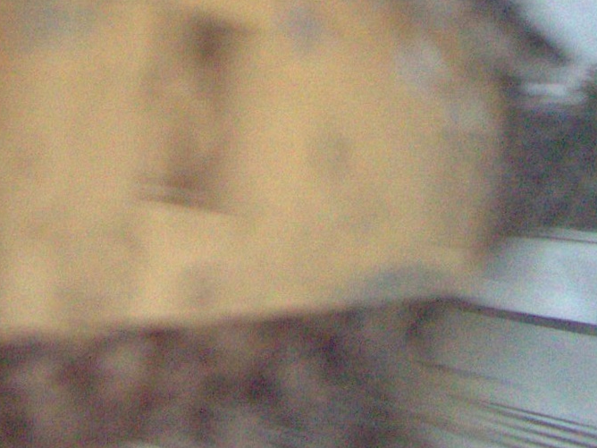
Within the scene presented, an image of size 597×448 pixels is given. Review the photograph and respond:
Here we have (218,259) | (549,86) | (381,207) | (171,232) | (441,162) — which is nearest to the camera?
(171,232)

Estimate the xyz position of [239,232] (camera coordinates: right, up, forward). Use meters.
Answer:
(-0.33, -0.04, 4.93)

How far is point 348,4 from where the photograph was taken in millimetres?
5971

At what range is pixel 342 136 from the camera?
6016mm

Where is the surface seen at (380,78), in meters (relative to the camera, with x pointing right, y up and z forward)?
(0.60, 1.04, 6.54)

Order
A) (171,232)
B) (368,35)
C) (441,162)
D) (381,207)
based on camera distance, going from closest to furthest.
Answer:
1. (171,232)
2. (368,35)
3. (381,207)
4. (441,162)

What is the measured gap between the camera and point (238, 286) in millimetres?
4974

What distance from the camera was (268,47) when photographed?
16.5 feet

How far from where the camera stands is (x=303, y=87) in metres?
5.46

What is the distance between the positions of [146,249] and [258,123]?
1199mm

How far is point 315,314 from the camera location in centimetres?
599

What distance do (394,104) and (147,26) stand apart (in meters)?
4.02

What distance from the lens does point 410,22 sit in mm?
7020

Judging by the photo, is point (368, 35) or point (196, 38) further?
point (368, 35)

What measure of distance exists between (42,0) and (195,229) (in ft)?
5.18

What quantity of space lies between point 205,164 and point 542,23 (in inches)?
190

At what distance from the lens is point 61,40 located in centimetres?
352

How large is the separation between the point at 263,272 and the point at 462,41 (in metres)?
3.84

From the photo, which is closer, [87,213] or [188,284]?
[87,213]

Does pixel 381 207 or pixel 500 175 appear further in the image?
pixel 500 175

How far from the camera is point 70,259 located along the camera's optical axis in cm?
364

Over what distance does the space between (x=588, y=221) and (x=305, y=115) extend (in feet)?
17.4

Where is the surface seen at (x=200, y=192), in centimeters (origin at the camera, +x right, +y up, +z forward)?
(-55, 17, 493)
